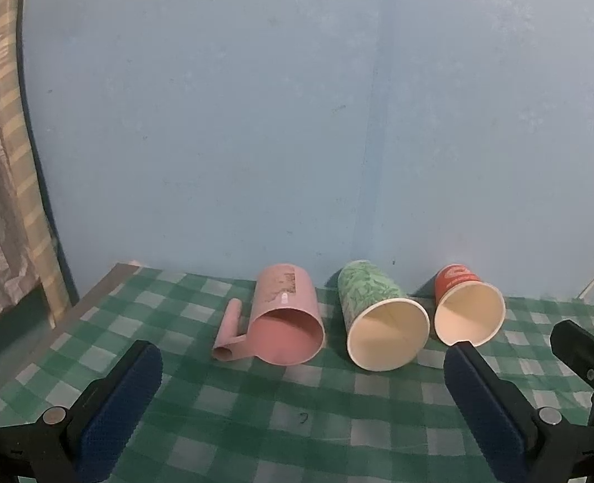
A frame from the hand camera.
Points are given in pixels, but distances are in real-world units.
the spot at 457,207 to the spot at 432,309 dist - 14.4 centimeters
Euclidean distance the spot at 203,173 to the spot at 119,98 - 16.5 centimeters
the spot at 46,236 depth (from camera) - 41.7 centimeters
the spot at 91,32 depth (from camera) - 34.7 centimeters
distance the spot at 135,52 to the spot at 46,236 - 29.8 centimeters
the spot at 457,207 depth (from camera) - 41.4 centimeters
